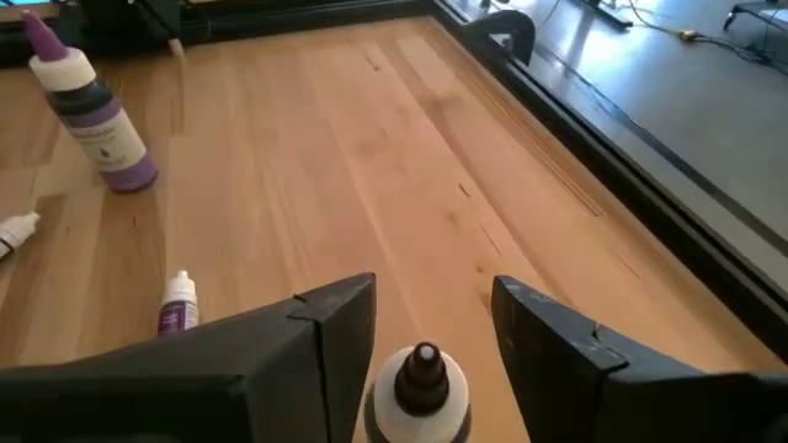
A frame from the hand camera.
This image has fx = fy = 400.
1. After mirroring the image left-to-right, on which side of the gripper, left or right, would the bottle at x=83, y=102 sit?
right
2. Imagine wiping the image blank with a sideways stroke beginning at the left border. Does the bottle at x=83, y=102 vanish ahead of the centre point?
yes
